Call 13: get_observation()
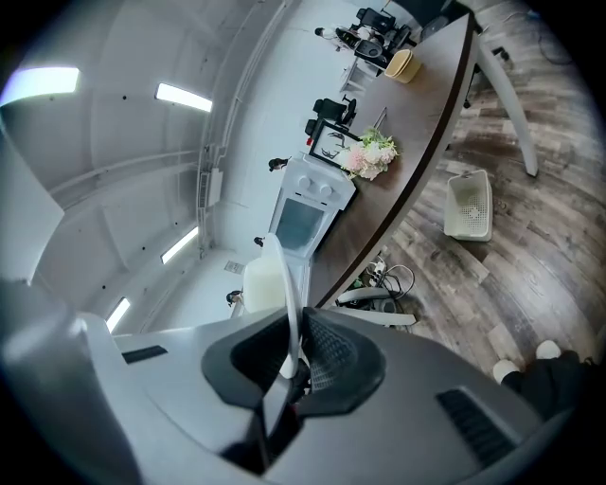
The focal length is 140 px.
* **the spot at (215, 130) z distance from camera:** 244 centimeters
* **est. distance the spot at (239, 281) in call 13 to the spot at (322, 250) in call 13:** 399 centimeters
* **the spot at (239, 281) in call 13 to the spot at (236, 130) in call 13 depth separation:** 121 centimeters
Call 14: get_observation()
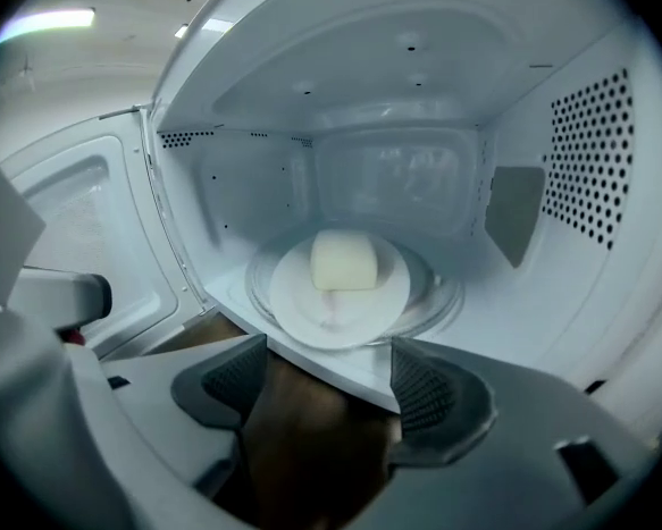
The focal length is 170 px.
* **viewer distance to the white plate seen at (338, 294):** 15 centimeters
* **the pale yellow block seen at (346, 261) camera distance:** 15 centimeters
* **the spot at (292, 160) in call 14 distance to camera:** 27 centimeters
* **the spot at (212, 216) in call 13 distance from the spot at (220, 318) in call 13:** 296 centimeters
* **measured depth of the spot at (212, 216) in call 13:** 400 centimeters
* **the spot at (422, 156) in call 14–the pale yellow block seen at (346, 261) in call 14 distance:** 23 centimeters
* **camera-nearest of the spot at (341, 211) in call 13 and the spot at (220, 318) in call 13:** the spot at (341, 211) in call 13
